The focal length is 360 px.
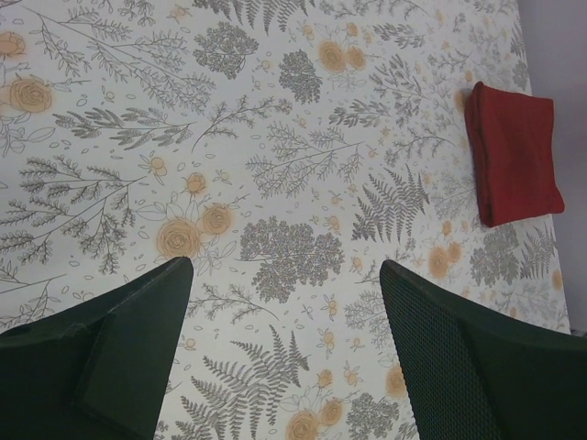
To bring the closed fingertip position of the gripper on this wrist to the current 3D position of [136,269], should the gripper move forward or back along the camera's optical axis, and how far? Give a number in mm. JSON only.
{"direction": "forward", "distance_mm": 155}

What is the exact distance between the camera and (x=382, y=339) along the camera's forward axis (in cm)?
44.4

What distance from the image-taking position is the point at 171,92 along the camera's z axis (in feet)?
1.087

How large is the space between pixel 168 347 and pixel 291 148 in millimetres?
302

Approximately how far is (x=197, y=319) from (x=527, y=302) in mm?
593

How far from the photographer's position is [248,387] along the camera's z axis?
34.8cm

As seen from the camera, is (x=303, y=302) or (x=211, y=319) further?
(x=303, y=302)

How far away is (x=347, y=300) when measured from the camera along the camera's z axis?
0.420 meters

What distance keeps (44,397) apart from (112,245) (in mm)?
256

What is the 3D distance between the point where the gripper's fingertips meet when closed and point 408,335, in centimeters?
5.6

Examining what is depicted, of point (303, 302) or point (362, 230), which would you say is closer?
point (303, 302)

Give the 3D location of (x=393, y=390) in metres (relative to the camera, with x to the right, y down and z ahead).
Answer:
(0.133, 0.209, 0.446)

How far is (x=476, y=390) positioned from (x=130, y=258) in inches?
11.26

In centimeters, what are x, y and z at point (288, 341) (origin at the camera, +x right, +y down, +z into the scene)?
(0.2, 12.3, 37.5)

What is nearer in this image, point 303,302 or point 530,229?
point 303,302

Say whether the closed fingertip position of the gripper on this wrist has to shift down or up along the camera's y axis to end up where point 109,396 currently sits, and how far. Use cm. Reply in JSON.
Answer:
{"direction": "down", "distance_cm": 2.3}

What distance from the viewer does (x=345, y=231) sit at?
1.396 feet

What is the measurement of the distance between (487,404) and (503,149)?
0.625 metres

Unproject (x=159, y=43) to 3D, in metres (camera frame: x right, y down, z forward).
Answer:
(-0.117, -0.166, 0.328)

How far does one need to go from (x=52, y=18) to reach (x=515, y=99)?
2.193 ft

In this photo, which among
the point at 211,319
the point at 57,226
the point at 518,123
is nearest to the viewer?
the point at 57,226

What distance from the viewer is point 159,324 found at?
115mm

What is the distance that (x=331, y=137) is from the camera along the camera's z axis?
0.425 meters

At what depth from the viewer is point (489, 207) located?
56.9 centimetres

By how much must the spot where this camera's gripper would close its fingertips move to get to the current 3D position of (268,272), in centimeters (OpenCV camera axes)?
(-1.7, 3.2, 21.9)

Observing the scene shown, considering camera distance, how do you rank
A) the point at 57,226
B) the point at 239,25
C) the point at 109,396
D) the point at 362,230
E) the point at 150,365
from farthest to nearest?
1. the point at 362,230
2. the point at 239,25
3. the point at 57,226
4. the point at 150,365
5. the point at 109,396

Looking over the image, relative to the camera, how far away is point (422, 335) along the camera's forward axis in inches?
4.06
